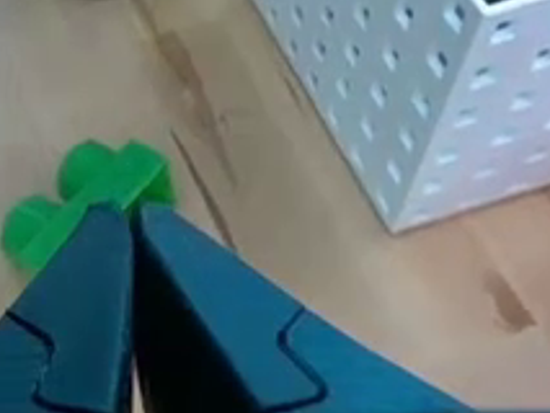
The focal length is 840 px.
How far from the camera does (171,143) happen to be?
1.158 feet

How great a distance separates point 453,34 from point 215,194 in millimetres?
125

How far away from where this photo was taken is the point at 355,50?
0.320 metres

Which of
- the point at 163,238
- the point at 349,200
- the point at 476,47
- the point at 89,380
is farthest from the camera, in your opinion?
the point at 349,200

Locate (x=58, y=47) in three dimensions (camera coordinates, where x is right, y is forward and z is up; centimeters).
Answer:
(-9.9, 37.4, 7.3)

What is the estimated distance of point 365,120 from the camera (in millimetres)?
328

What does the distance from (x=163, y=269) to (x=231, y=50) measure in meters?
0.306

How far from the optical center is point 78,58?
0.371m

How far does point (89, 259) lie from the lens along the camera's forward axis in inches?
3.38

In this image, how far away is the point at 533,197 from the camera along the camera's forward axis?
357 mm

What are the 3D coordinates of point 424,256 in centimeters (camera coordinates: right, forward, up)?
(5.3, 33.8, -1.8)

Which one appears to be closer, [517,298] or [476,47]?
[476,47]

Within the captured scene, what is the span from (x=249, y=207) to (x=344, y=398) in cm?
27.7

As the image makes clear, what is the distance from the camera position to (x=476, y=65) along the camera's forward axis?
256 millimetres

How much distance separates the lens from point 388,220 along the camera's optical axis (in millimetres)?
338

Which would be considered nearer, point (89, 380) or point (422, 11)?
point (89, 380)

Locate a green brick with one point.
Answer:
[91,194]
